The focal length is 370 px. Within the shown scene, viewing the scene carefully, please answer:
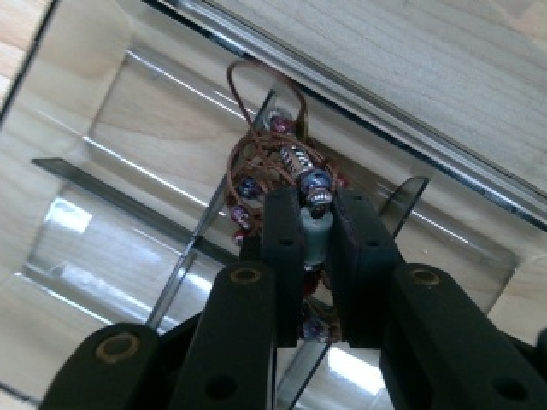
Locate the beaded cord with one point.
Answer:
[281, 161]

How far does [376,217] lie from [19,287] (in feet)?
0.50

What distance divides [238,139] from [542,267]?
0.441 ft

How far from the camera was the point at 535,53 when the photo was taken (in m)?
0.14

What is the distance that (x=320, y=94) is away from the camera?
0.463 ft

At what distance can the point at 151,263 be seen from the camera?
154 mm

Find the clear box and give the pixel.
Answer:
[23,169]

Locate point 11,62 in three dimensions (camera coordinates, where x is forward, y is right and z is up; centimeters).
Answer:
(14.8, -10.3, 5.6)

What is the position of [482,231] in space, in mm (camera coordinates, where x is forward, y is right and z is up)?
(148, 85, -11)

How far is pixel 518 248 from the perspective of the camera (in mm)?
148

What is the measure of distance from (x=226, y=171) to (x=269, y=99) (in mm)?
32

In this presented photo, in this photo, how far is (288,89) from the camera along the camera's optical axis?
0.467 ft

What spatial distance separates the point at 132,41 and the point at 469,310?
0.14 metres

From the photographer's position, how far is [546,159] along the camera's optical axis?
0.14m

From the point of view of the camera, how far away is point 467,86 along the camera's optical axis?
14.2 centimetres

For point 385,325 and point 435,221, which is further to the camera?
point 435,221

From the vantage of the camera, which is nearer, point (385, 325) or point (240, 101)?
point (385, 325)

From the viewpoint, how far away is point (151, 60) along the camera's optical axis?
0.14 metres

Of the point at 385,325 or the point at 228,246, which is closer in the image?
the point at 385,325
